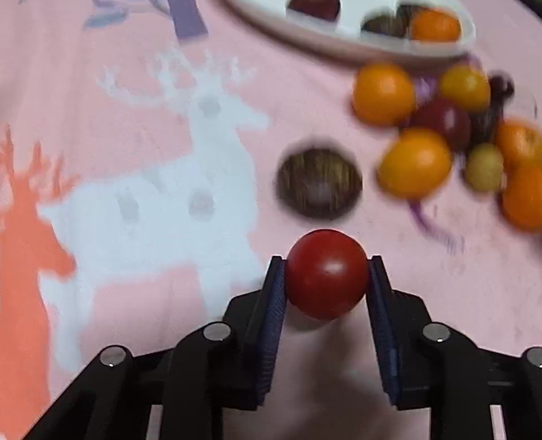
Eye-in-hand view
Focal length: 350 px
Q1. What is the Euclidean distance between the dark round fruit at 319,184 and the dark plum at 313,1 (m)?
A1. 0.146 m.

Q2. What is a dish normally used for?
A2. It is used for holding or serving food.

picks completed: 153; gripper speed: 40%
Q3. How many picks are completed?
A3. 153 picks

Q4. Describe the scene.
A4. A black two-fingered gripper holds a shiny red ball-shaped object above a pink cloth printed with deer. A dark round object lies just beyond it, and a group of orange, yellow, green and dark fruit-like items sits to the right. Part of a pale dish holding more of them shows at the top.

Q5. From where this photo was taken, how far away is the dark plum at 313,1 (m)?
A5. 0.207 m.

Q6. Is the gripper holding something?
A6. Yes, a round red object.

